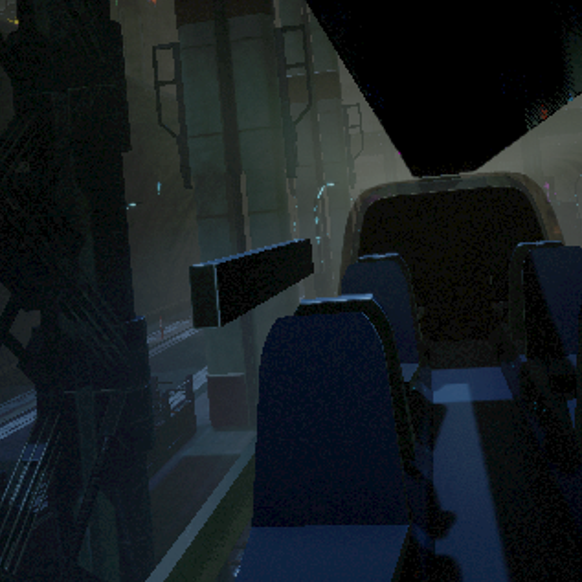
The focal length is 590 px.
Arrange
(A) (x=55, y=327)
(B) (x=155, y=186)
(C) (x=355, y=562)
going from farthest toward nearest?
1. (B) (x=155, y=186)
2. (A) (x=55, y=327)
3. (C) (x=355, y=562)

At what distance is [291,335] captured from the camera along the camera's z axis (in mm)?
2167

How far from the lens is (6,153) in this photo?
18.1 ft

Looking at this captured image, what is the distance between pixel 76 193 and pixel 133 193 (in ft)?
94.3

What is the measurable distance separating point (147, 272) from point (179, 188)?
24.0ft

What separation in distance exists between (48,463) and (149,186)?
102 ft

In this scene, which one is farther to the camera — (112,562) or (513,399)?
(112,562)

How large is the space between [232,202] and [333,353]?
1167 cm

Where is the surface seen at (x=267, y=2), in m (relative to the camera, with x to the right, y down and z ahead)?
(-0.55, -6.44, 12.32)

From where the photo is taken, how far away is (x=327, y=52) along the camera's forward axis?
72.7 feet

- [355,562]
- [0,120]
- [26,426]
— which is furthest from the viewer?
[0,120]

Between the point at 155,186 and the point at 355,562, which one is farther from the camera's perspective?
the point at 155,186

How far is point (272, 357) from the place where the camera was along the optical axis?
7.14 ft

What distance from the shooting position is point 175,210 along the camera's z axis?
38289mm

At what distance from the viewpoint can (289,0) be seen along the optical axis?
875 inches

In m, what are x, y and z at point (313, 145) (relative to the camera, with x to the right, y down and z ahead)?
(0.89, -5.91, 23.03)

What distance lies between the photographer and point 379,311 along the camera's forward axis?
97.3 inches

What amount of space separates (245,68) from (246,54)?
1.08 ft

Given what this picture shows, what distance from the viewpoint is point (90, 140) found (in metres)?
5.75

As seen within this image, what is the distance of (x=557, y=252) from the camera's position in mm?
3713

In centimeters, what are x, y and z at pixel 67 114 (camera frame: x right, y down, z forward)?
(-230, -185, 605)

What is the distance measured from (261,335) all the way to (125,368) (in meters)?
7.34

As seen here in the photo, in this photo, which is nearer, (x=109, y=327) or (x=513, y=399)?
(x=513, y=399)
